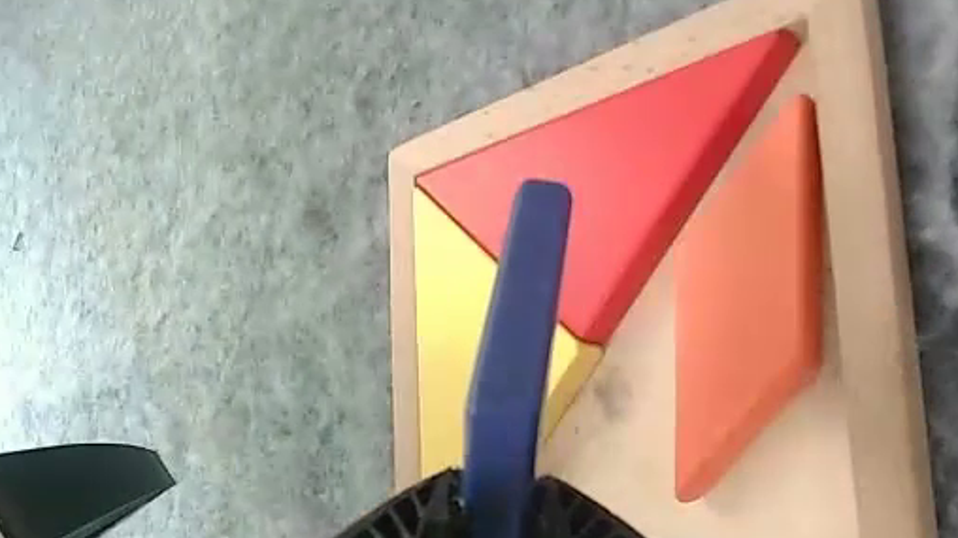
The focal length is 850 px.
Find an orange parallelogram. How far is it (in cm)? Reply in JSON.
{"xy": [751, 291], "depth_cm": 15.1}
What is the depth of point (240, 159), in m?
0.28
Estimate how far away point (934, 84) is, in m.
0.14
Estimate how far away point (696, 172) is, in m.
0.16
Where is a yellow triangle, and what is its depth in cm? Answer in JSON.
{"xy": [438, 346], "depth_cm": 20.2}
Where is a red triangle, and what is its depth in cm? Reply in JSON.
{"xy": [640, 168], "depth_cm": 16.8}
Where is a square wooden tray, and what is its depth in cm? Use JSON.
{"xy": [885, 386], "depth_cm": 13.6}
